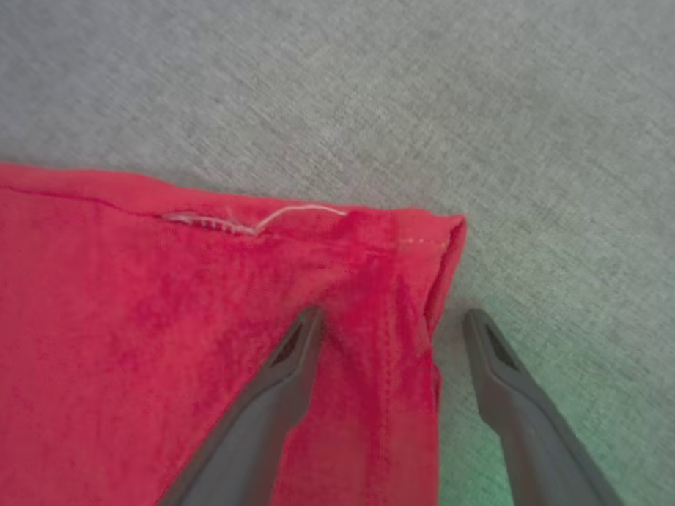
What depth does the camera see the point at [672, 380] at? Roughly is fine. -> 0.10 meters.
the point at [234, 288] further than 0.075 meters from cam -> Yes.
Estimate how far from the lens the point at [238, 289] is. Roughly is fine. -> 0.12 meters.
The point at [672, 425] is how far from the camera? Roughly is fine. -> 0.10 meters.
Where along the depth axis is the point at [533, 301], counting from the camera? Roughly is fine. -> 0.11 meters.
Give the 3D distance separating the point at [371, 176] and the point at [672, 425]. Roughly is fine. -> 0.12 meters.
